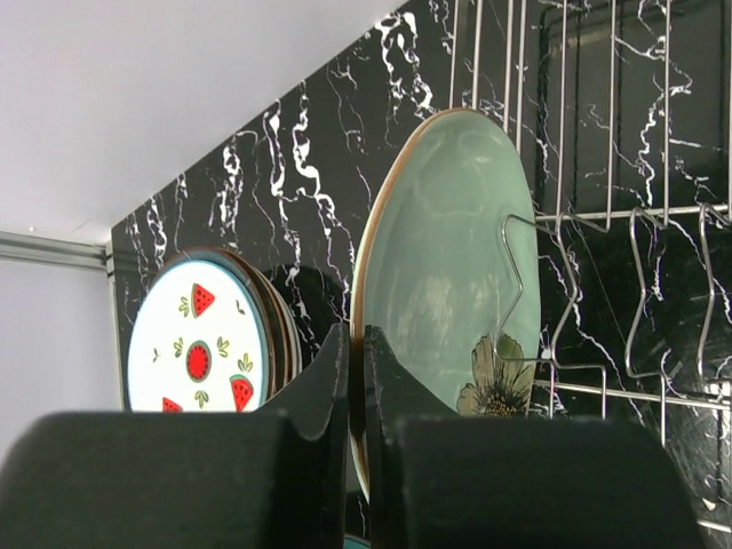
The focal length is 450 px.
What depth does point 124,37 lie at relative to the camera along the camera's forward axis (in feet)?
1.24

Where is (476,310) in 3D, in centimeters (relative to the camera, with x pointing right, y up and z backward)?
(5.7, -1.7, -23.3)

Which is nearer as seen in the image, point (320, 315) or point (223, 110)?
point (320, 315)

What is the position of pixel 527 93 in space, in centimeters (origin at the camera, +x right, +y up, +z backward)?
(12.3, 14.2, -34.0)

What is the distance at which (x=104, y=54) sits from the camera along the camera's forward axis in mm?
389

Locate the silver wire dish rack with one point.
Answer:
(641, 217)

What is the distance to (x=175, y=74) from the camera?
1.408 ft

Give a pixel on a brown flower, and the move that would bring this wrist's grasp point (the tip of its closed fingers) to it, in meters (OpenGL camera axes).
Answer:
(499, 383), offset (0.078, -0.041, -0.108)

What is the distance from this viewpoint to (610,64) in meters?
0.31

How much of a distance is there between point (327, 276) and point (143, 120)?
26.8 cm

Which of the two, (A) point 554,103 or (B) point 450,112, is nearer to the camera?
(B) point 450,112

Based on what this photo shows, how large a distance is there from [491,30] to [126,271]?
0.56 m

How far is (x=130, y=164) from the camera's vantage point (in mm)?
540

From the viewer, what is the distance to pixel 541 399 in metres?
0.31

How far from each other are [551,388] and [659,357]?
0.223 ft

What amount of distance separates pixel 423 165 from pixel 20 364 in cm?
65.5

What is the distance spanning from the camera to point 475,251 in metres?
0.22

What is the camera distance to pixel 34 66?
385 mm

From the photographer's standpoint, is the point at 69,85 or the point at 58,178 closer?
the point at 69,85
